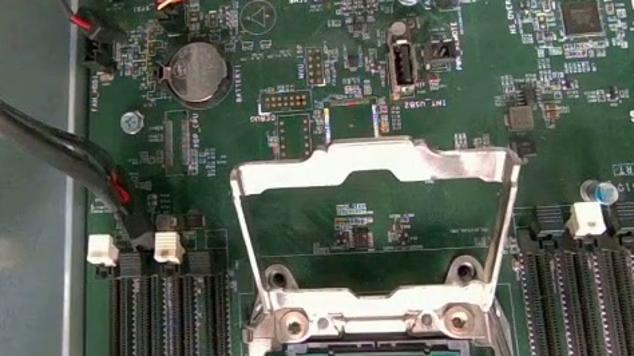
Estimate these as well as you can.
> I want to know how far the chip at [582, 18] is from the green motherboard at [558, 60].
It comes to 1.6 centimeters.
